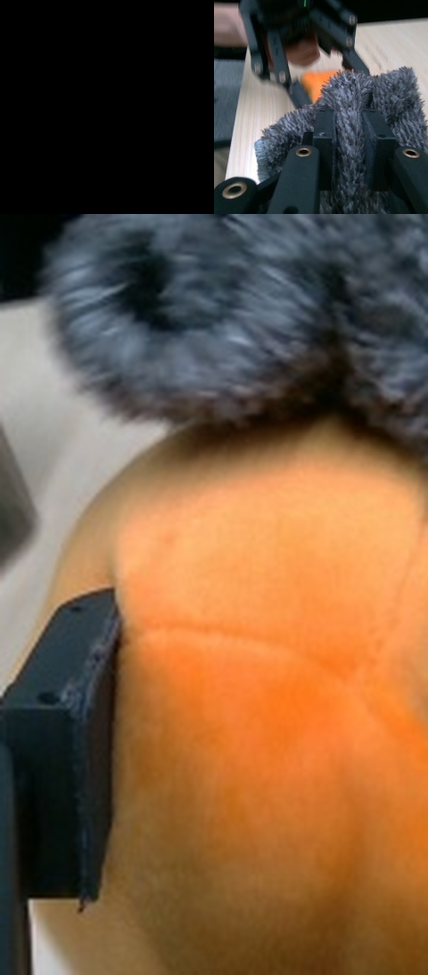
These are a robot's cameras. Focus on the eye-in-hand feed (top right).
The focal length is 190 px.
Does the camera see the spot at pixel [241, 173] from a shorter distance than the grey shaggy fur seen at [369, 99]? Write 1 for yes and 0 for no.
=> 0
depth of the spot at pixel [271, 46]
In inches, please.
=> 6.6 inches
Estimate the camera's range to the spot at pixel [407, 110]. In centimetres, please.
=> 9.0 centimetres
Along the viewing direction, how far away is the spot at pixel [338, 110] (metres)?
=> 0.085 metres
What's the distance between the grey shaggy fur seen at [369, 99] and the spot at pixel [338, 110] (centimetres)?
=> 1.6 centimetres
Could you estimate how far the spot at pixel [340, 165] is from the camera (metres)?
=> 0.078 metres
